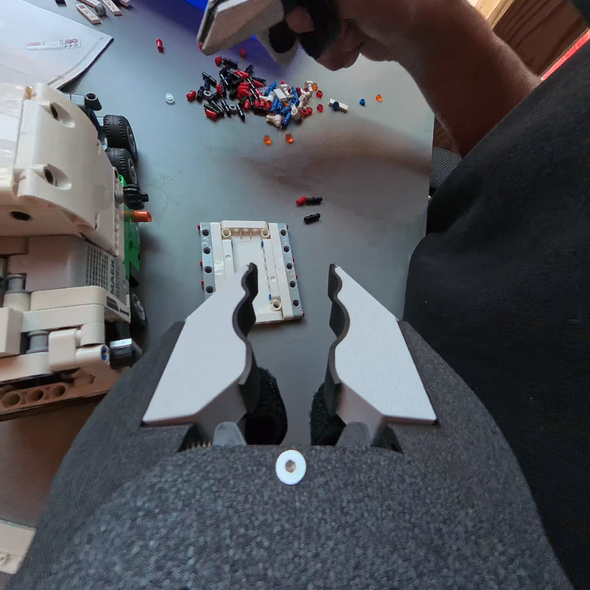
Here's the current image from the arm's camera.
> Figure out whether the spot at <80, 145> or the spot at <99, 505> is nearer the camera.
spot at <99, 505>
> Figure out whether the spot at <53, 435> or the spot at <308, 292> is nearer the camera.
spot at <53, 435>
> Figure out whether the spot at <534, 308> or the spot at <49, 385> is nearer the camera.
spot at <49, 385>
> How far away from the viewer does the spot at <527, 374> sit? I need it in inches. No need to be exact. Number only.
6
> How far would I have to move to get from the spot at <80, 145> to the spot at <53, 435> in a straight line? I need it in inches. No need to be exact. Number only.
6
